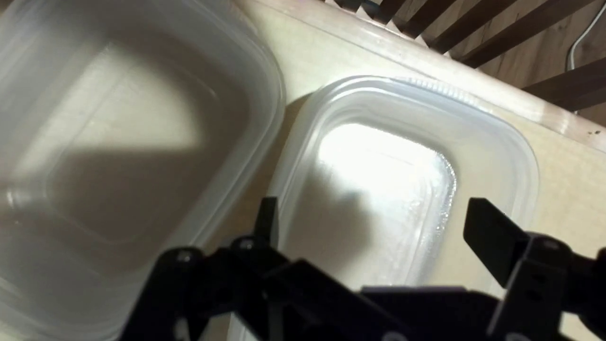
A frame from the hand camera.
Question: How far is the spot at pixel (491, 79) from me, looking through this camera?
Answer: Estimated at 28.1 cm.

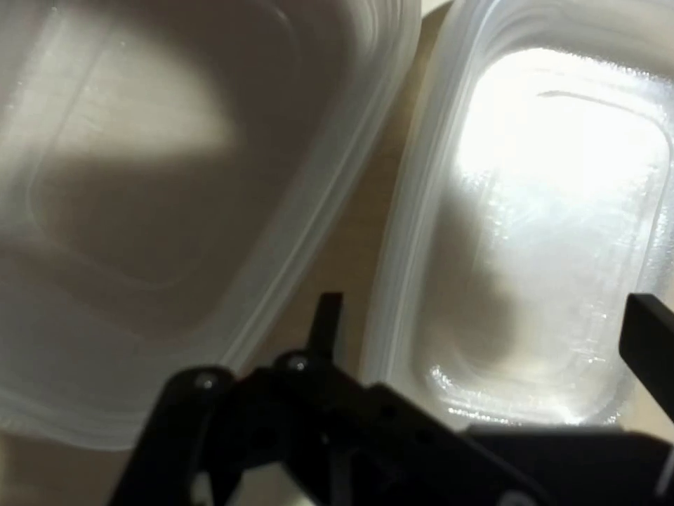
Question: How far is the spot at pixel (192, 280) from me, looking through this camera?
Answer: Estimated at 23.8 cm.

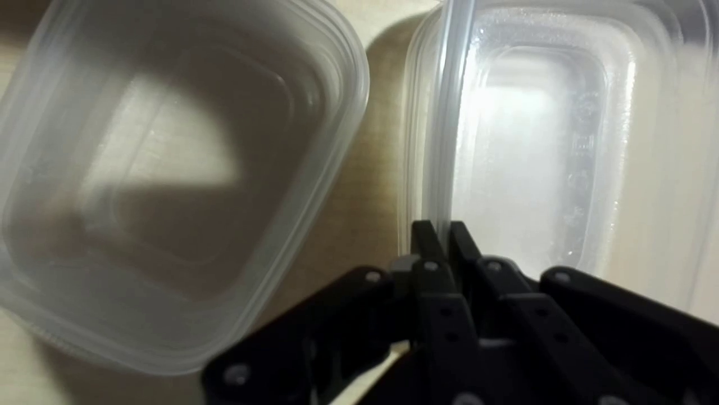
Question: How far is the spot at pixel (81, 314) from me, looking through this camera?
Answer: Estimated at 24.4 cm.

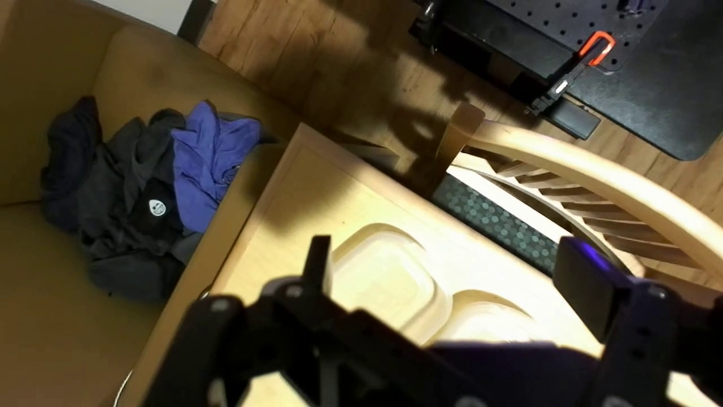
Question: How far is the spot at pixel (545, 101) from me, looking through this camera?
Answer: Estimated at 55.7 cm.

